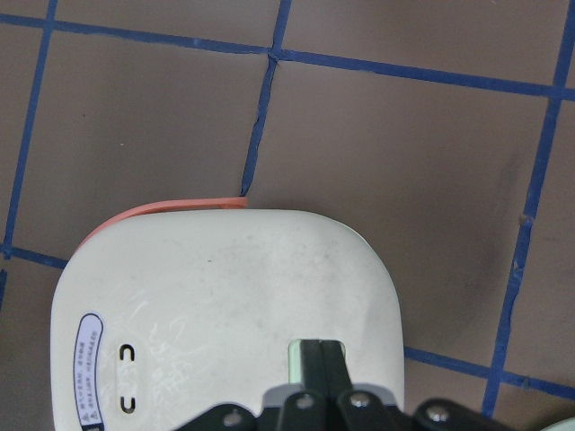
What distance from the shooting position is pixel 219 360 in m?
0.193

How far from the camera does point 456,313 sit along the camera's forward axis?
1.160ft

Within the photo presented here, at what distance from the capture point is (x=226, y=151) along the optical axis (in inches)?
15.50

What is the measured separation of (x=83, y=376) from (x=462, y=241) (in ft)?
0.967

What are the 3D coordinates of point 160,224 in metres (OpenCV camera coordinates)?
(-0.067, 0.006, 0.210)

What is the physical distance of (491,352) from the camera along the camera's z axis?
1.141 ft

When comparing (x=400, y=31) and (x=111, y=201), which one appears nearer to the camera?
(x=400, y=31)

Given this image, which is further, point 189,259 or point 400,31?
point 400,31

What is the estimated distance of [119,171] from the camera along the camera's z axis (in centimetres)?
41.4

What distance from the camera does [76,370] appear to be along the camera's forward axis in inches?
8.09

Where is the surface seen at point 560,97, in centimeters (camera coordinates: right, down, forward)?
(22.0, -9.5, 34.1)

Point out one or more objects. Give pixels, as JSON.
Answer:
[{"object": "button", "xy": [295, 360]}]

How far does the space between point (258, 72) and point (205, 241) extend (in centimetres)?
23.9

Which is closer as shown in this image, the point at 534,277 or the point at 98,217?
the point at 534,277

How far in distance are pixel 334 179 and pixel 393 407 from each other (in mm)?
268

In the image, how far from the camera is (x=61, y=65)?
0.429m

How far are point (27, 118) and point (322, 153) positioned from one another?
0.315 m

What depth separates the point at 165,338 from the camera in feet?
0.648
